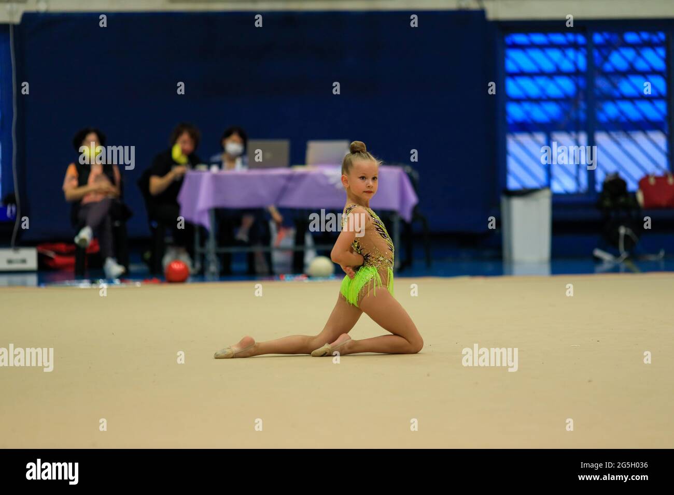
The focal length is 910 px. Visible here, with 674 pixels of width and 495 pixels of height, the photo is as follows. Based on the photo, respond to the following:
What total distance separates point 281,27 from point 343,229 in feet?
24.8

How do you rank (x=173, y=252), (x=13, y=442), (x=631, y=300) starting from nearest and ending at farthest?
1. (x=13, y=442)
2. (x=631, y=300)
3. (x=173, y=252)

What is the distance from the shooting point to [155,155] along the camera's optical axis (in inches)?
395

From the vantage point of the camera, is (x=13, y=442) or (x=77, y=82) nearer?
(x=13, y=442)

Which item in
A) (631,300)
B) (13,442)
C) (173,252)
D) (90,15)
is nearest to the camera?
(13,442)

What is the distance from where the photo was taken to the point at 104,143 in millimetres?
7656

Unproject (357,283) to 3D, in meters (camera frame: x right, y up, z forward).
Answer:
(0.07, -0.12, 3.05)

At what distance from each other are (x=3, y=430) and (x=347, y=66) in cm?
855

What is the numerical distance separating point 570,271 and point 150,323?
4492 millimetres

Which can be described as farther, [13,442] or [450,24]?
[450,24]

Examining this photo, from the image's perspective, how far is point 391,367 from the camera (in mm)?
2836

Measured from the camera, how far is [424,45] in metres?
10.2

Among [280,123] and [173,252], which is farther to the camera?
[280,123]

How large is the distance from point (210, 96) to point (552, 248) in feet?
13.9

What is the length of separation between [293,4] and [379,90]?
138 centimetres

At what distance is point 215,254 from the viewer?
25.4 feet

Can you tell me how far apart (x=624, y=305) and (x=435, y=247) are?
18.8 ft

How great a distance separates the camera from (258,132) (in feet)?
33.4

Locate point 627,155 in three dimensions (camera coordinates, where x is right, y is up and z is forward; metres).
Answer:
(3.36, 1.07, 10.52)

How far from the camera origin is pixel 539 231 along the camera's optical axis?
953 cm

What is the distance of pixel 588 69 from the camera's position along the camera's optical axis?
10.4 meters

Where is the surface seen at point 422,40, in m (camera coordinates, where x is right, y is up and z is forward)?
(0.96, 2.32, 10.19)

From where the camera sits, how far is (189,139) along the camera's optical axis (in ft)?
25.1
